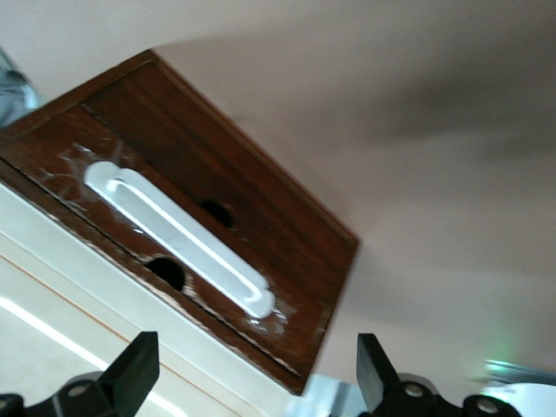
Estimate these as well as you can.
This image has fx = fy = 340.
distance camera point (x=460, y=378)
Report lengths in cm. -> ~64.4cm.
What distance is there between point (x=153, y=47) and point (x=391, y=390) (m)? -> ~0.428m.
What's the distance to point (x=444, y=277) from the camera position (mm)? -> ~464mm.
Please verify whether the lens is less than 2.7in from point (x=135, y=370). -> Nope.
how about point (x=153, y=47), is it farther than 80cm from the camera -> Nope.
